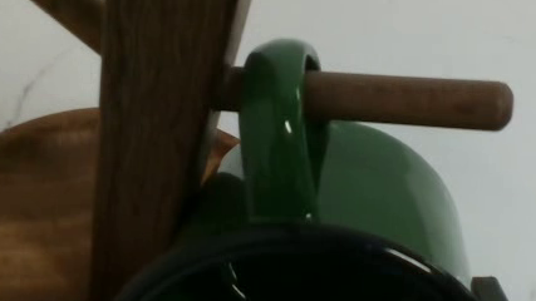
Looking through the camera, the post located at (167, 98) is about 13cm away.
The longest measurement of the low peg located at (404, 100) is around 4cm.
